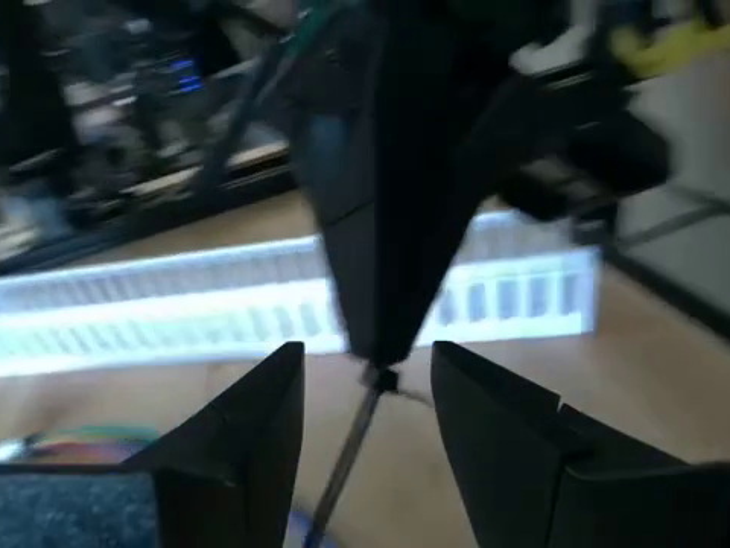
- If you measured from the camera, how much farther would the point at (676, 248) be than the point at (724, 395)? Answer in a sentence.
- From the camera, the point at (676, 248) is more distant than the point at (724, 395) by 1494 mm.
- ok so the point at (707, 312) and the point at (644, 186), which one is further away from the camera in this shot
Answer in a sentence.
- Of the pair the point at (707, 312) and the point at (644, 186), the one farther out is the point at (707, 312).
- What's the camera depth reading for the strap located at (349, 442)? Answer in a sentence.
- The distance between the lens and the strap located at (349, 442) is 213 mm.
